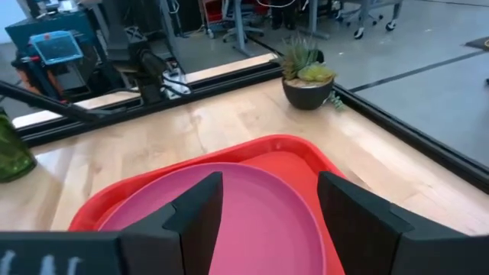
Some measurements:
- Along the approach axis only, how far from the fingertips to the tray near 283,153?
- 27.2 cm.
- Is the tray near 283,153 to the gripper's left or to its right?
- Right.
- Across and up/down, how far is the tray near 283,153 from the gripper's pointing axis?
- Right by 4.9 cm / down by 11.1 cm.
